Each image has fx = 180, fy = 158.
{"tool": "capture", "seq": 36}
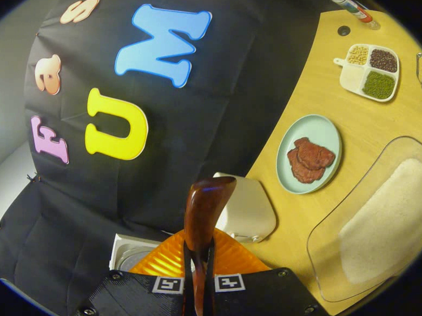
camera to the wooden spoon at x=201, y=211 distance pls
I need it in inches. 3.7 in
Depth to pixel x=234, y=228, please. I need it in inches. 14.5 in
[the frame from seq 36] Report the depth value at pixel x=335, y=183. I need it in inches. 11.5 in
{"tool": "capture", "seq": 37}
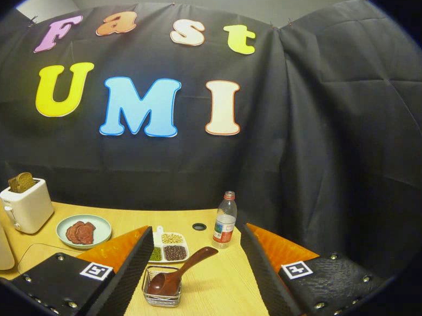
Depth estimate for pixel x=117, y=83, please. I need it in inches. 23.8 in
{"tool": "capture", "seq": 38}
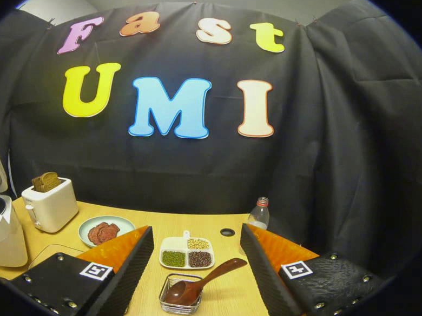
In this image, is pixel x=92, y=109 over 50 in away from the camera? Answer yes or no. no
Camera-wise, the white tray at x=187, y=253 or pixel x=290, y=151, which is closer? the white tray at x=187, y=253
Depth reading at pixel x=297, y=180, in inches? 28.3 in
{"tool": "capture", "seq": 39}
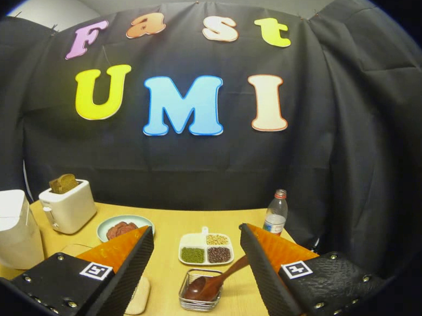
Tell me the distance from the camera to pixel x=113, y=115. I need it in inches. 26.3 in
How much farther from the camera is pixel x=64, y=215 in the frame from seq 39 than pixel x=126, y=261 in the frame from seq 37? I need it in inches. 11.7 in
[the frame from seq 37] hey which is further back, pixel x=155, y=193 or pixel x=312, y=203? pixel x=155, y=193
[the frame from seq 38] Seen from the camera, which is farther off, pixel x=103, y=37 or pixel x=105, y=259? pixel x=103, y=37
